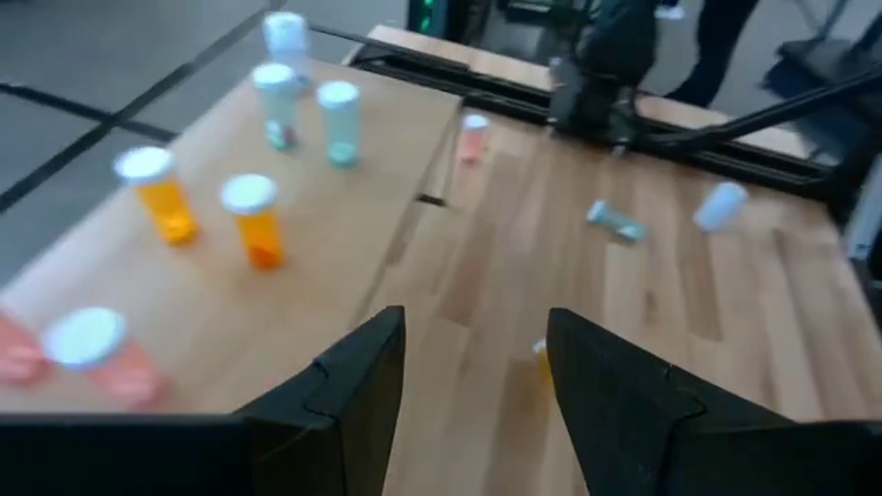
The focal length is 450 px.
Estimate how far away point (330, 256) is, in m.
0.289
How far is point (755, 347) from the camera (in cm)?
46.7
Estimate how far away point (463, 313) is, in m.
0.449
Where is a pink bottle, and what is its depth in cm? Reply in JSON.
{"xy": [90, 345], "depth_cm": 17.8}
